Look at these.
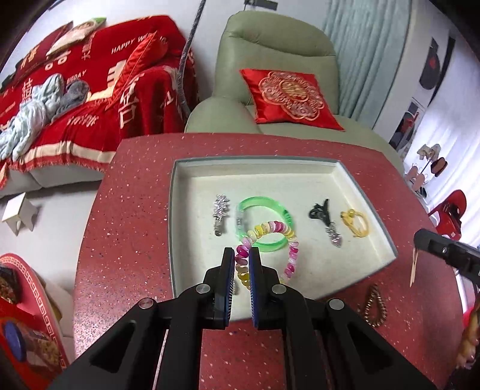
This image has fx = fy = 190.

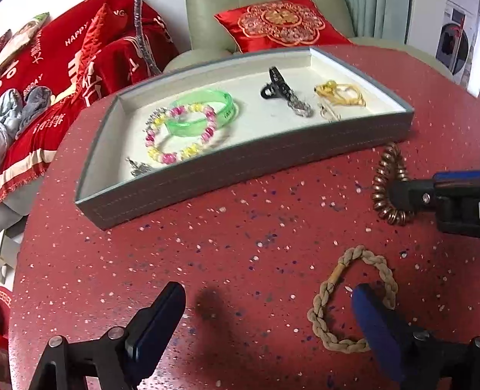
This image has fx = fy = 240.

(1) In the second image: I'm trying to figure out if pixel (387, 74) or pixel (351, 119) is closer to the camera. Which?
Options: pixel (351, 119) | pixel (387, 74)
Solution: pixel (351, 119)
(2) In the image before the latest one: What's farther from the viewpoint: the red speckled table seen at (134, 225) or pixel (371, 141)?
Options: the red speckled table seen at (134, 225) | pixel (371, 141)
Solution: pixel (371, 141)
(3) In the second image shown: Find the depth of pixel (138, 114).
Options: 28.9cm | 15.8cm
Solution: 28.9cm
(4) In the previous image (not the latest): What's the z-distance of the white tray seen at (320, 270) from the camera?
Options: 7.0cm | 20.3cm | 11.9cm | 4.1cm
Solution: 20.3cm
